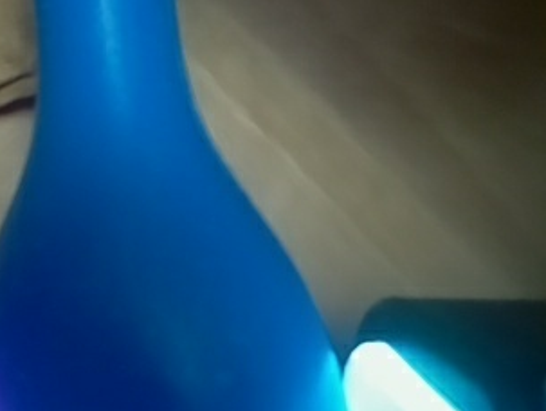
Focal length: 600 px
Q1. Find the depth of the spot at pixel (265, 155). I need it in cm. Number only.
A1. 10.1

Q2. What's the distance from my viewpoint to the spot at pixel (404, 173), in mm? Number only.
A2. 110

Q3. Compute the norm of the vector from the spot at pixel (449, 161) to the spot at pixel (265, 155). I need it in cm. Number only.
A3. 3.3

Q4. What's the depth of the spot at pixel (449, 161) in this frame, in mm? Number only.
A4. 112

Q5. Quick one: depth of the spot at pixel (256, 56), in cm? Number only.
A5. 10.1

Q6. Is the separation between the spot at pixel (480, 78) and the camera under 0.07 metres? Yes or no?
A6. no

